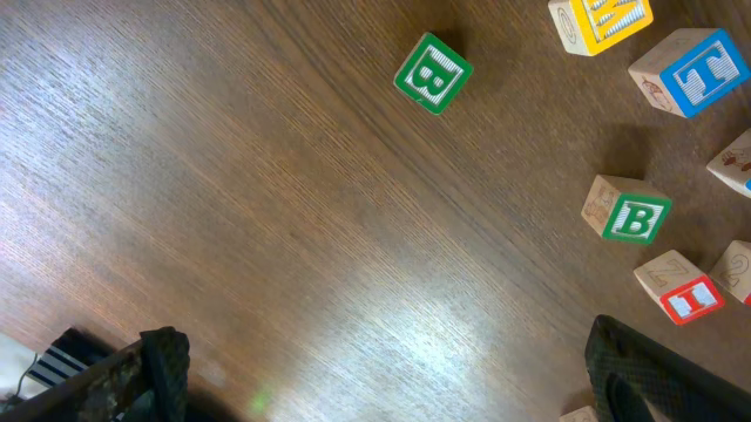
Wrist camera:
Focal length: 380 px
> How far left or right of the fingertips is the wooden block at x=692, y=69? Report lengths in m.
0.152 m right
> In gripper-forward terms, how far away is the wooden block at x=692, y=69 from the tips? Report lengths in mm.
~122 mm
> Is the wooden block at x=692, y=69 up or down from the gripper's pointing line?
up
